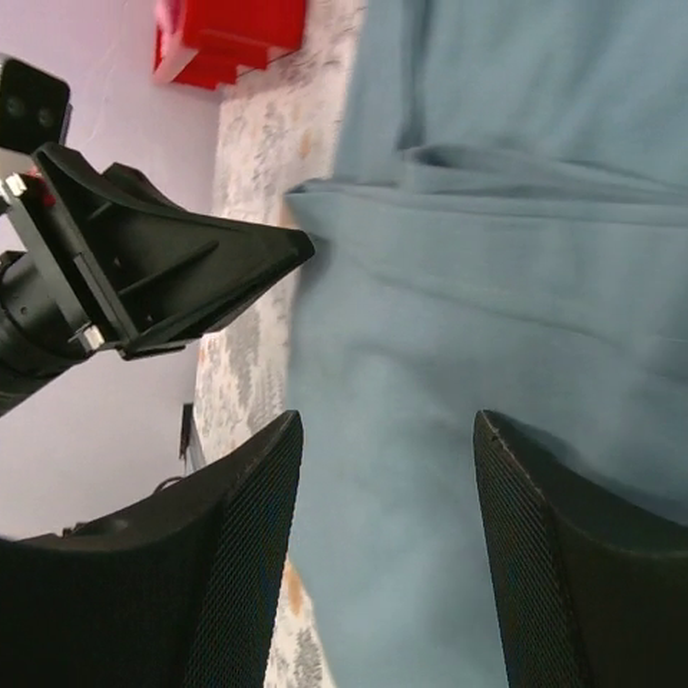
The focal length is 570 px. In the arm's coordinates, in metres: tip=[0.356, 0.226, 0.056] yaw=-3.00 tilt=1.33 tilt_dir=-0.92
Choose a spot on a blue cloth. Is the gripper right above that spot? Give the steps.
Blue cloth: at (508, 265)
Going straight down, the gripper lands at: (467, 423)
Error right in the image ≈ 0.021 m
Error up in the image ≈ 0.040 m
Image right, in the arm's axes = (cos(yaw), sin(yaw)) = (cos(-3.00), sin(-3.00)) = (-0.990, -0.141)
Image up, in the arm's axes = (-sin(yaw), cos(yaw)) = (0.141, -0.990)
Move = error right · image right + error up · image up = 0.021 · (-0.990, -0.141) + 0.040 · (0.141, -0.990) = (-0.015, -0.043) m
New position = tip + move = (0.356, 0.226) + (-0.015, -0.043) = (0.341, 0.183) m
Length of the move = √((-0.015)² + (-0.043)²) = 0.046 m
Lined up (within 0.02 m)? 0.046 ≥ 0.02, so no
